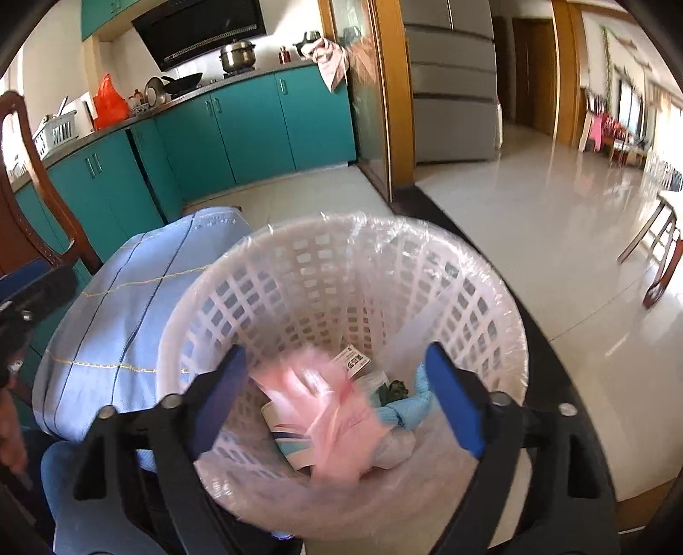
Of the two, the point at (539, 229) and the point at (245, 156), which is closest to the camera?

The point at (539, 229)

Relative to the camera, is the point at (502, 362) nearer than the point at (401, 305)?

Yes

the depth at the point at (167, 92)?

119.9cm

Judging from the image, how far is the point at (401, 305) from the point at (245, 156)?

161.8cm

Based on this photo, what's the distance between the point at (167, 92) and the point at (406, 319)?

207.3cm

i need the depth for the point at (406, 319)

30.0cm

